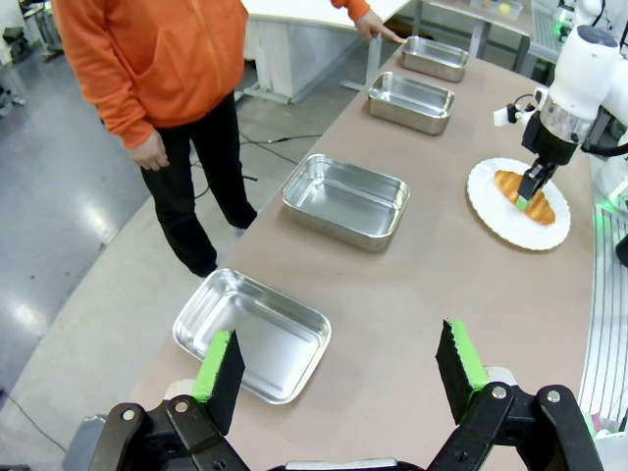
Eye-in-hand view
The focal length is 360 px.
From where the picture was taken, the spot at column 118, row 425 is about 8.0 centimetres away.
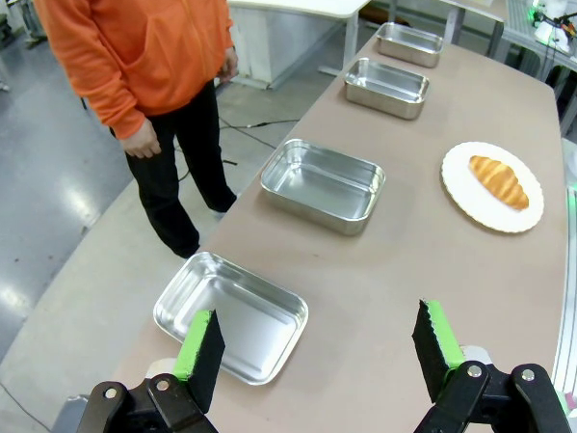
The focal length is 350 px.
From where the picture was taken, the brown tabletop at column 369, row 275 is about 50.9 centimetres away.
